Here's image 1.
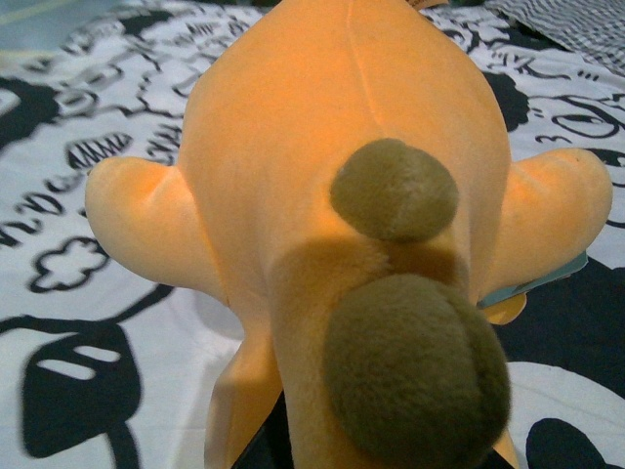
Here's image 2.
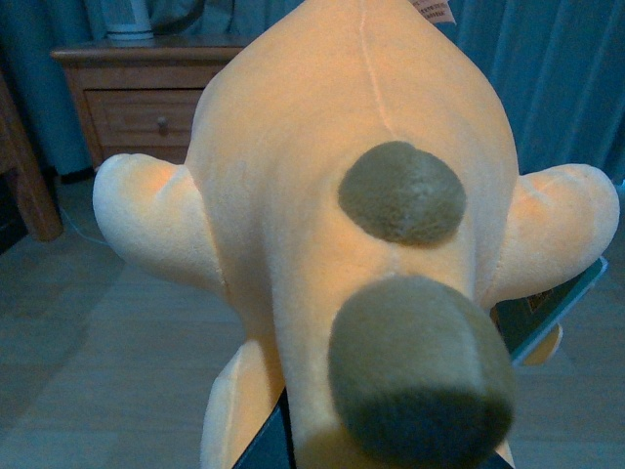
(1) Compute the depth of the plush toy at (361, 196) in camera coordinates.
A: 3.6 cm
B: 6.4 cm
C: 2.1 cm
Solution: B
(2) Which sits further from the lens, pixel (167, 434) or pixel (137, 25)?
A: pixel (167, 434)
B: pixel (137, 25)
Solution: B
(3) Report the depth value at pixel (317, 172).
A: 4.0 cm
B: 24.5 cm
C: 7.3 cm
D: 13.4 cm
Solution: C
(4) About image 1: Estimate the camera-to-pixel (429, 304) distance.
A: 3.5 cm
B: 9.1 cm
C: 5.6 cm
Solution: C
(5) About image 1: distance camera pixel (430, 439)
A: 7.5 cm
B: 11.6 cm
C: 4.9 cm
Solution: C
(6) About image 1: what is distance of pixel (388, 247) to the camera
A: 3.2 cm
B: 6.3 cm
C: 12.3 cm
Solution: B
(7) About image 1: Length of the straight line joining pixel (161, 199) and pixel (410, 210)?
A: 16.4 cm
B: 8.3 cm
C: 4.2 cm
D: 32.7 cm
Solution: B
